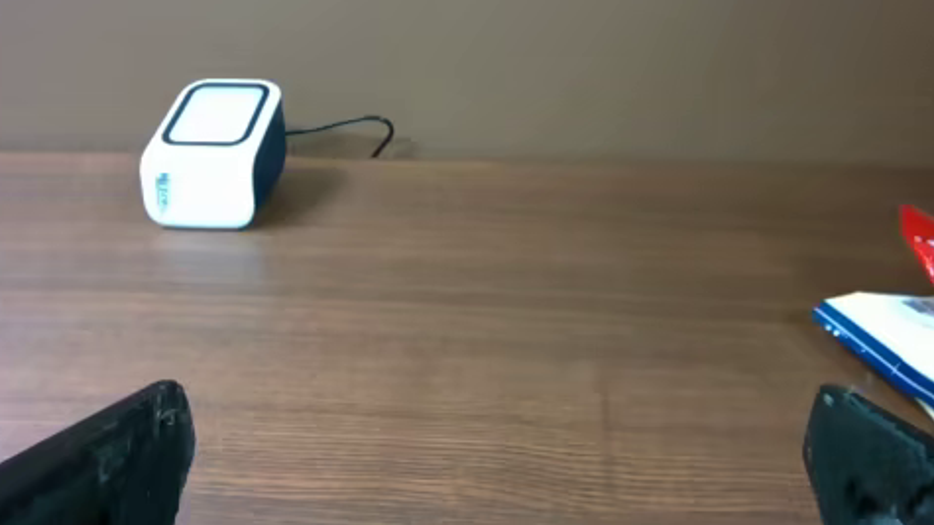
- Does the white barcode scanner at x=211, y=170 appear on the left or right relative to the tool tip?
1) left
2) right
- 1
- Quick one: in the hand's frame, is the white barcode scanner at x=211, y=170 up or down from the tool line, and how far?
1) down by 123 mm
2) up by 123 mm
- 1
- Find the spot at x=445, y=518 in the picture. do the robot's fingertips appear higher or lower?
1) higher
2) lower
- 1
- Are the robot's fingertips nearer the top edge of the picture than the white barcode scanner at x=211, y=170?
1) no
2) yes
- 1
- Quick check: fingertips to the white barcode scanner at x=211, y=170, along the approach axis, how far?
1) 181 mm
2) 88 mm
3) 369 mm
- 3
